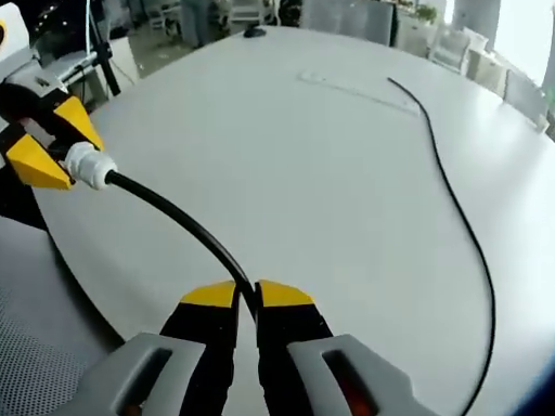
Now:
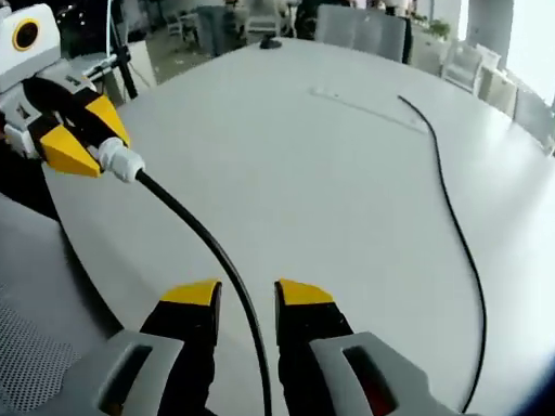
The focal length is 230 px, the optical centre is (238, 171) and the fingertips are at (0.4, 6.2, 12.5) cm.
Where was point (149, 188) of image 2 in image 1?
[127, 189]
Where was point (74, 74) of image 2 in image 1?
[44, 75]
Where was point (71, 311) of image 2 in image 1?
[66, 321]
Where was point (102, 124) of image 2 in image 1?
[71, 128]
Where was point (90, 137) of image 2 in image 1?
[59, 144]
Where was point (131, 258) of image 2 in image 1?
[122, 263]
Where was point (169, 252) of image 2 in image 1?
[161, 254]
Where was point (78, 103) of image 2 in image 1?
[46, 107]
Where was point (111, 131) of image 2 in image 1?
[80, 135]
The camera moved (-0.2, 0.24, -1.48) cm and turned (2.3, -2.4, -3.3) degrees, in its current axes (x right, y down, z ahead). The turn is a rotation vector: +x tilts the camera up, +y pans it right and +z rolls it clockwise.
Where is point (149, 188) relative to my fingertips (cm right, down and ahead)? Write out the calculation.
Match in image 1: (127, 189)
Lens distortion: too large to triangulate
Estimated depth ≈ 11.6 cm
Right of the camera ≈ -4.8 cm
Down from the camera ≈ 0.9 cm
From the fingertips = (right, down, depth) - fingertips = (-4.8, 0.9, 11.6) - (0.4, 6.2, 12.5) = (-5.2, -5.3, -0.9) cm
Is that point where the fingertips would close? no
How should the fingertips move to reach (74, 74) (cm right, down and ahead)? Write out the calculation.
Match in image 1: (44, 75)
Lens distortion: too large to triangulate
Estimated depth ≈ 15.1 cm
Right of the camera ≈ -14.6 cm
Down from the camera ≈ -8.6 cm
From the fingertips = (right, down, depth) - fingertips = (-14.6, -8.6, 15.1) - (0.4, 6.2, 12.5) = (-15.0, -14.8, 2.6) cm
Is that point where the fingertips would close? no
